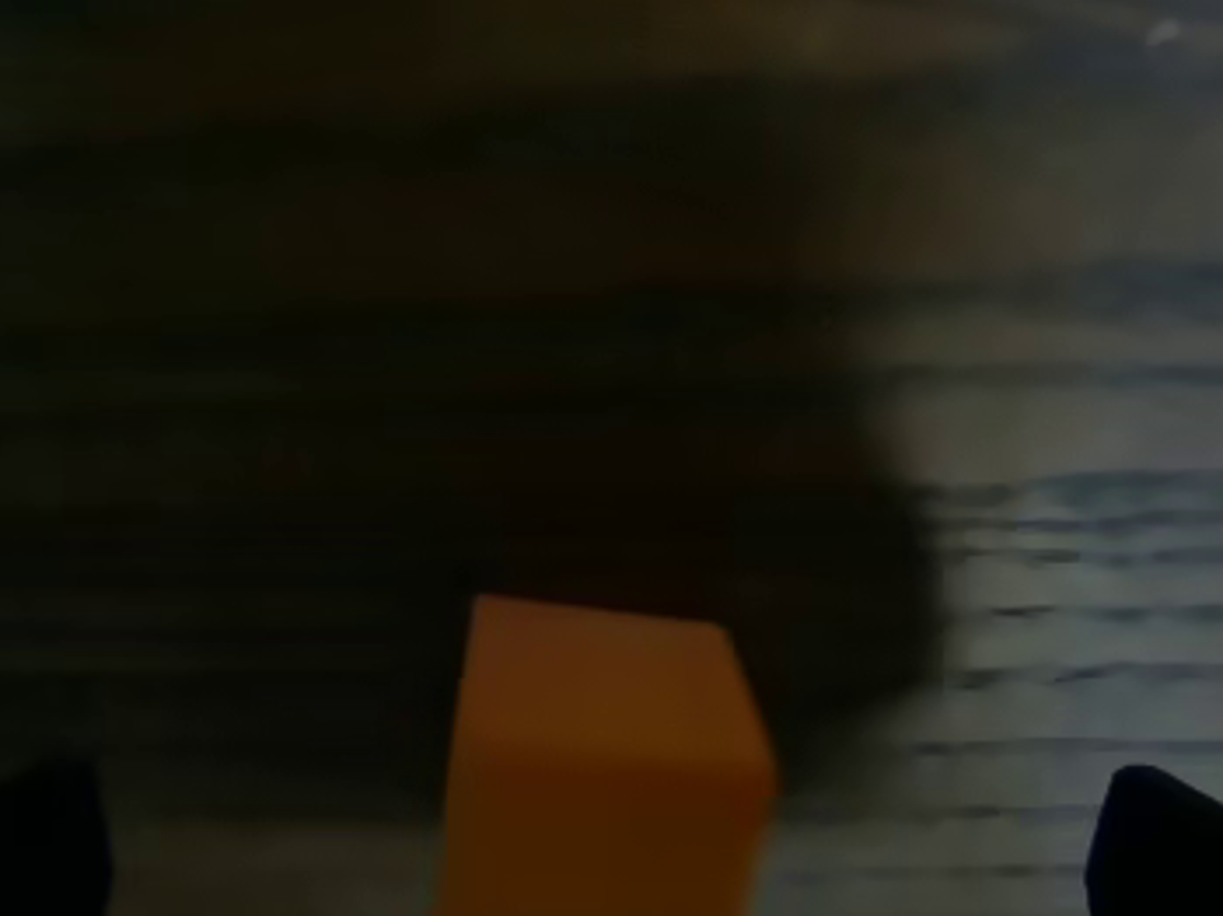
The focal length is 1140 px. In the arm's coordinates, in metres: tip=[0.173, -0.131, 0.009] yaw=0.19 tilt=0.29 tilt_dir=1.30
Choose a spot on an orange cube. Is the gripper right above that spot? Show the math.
Orange cube: pixel (606, 809)
Going straight down, the gripper lands at: (586, 834)
Gap right in the picture ≈ 0.001 m
Gap up in the picture ≈ 0.007 m
Picture right, in the arm's axes = (cos(yaw), sin(yaw)) = (cos(0.19), sin(0.19)) = (0.982, 0.189)
Picture up, in the arm's axes = (-sin(yaw), cos(yaw)) = (-0.189, 0.982)
Move = gap right × picture right + gap up × picture up = 0.001 × (0.982, 0.189) + 0.007 × (-0.189, 0.982) = (0.000, 0.007) m
New position = tip + move = (0.173, -0.131) + (0.000, 0.007) = (0.173, -0.124) m
Length of the move = √(0.000² + 0.007²) = 0.007 m
Lined up (within 0.02 m)? 0.007 < 0.02, so yes
